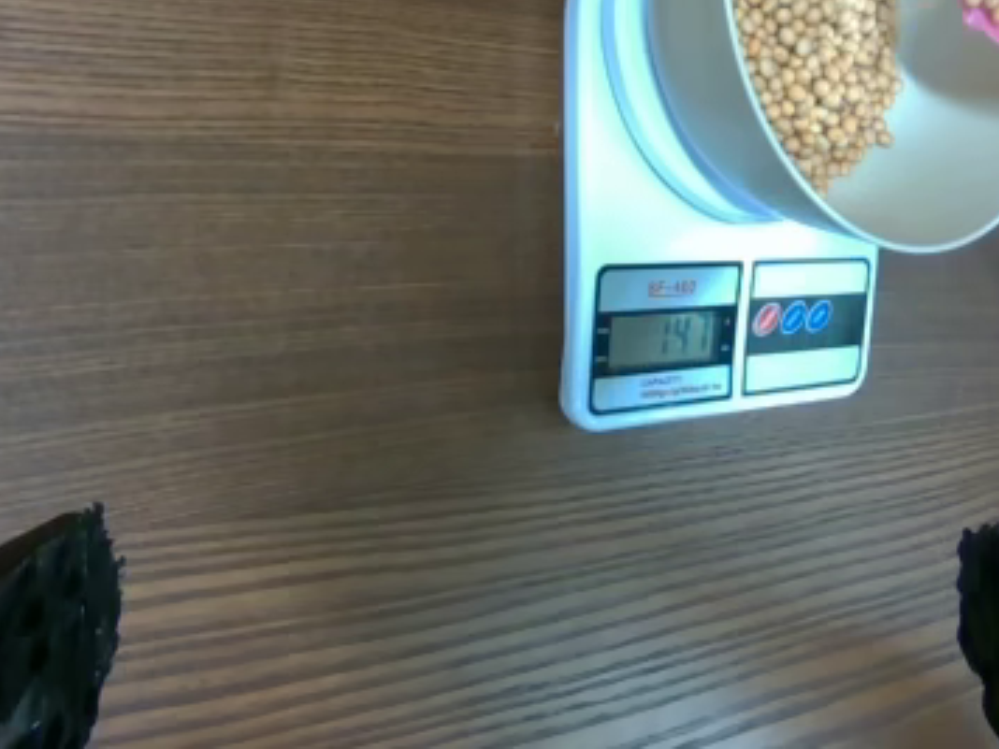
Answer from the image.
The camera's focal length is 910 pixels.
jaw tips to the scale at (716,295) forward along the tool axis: 24 cm
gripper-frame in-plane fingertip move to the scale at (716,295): 6 cm right, 10 cm down
